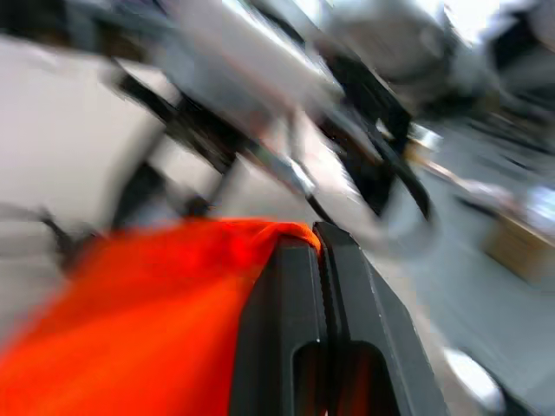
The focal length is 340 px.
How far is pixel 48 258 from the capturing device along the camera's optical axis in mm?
181

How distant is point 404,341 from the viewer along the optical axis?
0.060m

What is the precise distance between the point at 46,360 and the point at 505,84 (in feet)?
1.111

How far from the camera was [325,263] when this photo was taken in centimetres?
7.2

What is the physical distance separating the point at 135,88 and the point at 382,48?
0.501ft

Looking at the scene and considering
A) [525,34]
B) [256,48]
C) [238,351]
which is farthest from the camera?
[525,34]

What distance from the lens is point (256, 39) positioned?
0.362 feet

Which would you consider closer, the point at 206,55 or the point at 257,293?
the point at 257,293

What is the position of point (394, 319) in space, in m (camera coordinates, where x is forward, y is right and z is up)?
(0.064, 0.022, -0.021)

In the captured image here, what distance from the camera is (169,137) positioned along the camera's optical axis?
164 mm

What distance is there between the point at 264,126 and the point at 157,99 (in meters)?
0.056

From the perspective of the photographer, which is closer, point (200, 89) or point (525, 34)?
point (200, 89)

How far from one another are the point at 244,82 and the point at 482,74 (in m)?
0.220

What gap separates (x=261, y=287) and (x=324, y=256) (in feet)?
0.051

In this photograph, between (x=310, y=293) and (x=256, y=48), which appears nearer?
(x=310, y=293)

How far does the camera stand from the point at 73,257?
0.184 m

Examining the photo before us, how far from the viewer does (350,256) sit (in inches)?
2.96

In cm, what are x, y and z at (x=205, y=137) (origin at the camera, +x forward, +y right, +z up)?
(15.8, -3.3, 3.3)

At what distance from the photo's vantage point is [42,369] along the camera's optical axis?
0.117m

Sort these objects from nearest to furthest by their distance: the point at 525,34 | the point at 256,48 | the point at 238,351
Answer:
1. the point at 238,351
2. the point at 256,48
3. the point at 525,34

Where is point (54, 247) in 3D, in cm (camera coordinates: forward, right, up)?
(18.7, -12.3, -2.2)

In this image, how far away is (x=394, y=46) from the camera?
0.216 m
